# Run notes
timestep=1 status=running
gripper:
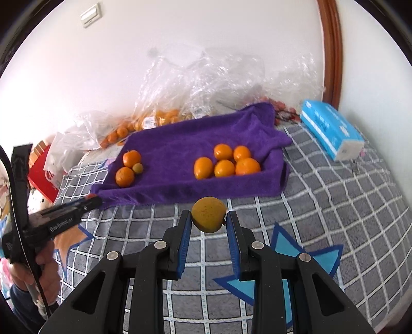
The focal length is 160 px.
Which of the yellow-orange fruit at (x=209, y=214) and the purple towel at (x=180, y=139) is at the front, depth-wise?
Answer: The yellow-orange fruit
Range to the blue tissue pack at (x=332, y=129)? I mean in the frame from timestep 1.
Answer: 22.4 centimetres
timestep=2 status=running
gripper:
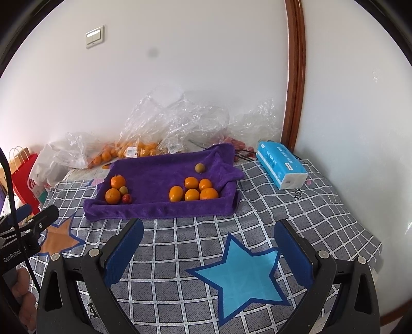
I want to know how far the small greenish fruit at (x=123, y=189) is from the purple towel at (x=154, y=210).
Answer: 12.1 centimetres
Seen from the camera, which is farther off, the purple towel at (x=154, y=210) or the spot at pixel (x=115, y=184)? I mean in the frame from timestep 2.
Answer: The spot at pixel (x=115, y=184)
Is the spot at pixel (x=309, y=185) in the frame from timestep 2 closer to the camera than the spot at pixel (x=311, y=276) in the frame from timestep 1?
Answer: No
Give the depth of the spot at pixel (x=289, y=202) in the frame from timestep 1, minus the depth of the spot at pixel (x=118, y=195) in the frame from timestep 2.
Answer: -13.1 centimetres
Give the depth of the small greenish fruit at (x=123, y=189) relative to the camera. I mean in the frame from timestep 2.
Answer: 36.0 centimetres
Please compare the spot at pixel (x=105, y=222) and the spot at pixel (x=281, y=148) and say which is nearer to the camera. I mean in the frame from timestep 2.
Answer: The spot at pixel (x=105, y=222)
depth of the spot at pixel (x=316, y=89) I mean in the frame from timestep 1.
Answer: 34.3 centimetres
